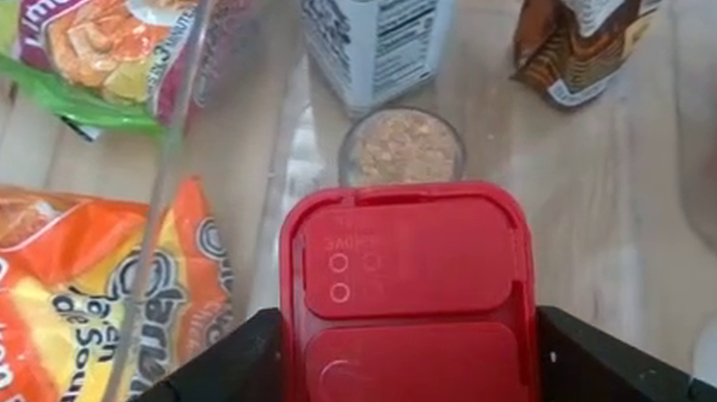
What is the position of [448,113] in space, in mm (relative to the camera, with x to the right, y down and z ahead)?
(37, -37, 236)

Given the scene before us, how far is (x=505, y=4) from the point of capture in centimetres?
25.7

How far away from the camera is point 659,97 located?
0.796ft

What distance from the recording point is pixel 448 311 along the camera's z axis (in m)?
0.10

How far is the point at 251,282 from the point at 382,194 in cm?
12.0

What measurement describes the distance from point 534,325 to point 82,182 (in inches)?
7.51

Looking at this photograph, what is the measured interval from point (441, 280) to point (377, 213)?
0.02 m

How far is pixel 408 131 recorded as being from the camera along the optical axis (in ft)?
0.56

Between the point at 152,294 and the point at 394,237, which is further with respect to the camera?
the point at 152,294

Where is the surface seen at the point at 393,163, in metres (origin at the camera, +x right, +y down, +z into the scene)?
(0.010, -0.011, 0.167)

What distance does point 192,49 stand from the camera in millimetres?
192

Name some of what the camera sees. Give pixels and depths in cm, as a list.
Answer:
- red-lidded container (412,373): 9.5 cm

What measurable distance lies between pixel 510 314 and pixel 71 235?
0.485ft

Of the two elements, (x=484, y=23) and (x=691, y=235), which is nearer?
(x=691, y=235)

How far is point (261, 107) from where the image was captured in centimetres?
23.8

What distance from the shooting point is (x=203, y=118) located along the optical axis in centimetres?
23.6

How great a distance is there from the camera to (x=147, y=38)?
19.1cm
